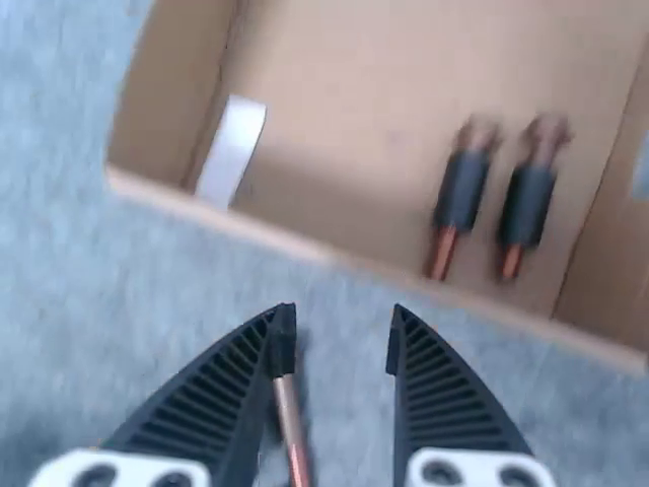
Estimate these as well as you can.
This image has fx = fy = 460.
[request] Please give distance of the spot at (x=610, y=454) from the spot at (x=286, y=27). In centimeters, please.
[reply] 24.8 cm
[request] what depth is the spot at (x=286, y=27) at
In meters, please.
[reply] 0.215 m
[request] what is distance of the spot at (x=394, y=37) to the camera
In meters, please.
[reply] 0.215 m
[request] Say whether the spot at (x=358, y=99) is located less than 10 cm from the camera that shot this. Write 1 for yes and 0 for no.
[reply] 0
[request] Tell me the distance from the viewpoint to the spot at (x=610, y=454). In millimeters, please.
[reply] 210 mm
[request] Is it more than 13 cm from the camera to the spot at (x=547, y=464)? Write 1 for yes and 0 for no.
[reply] 1
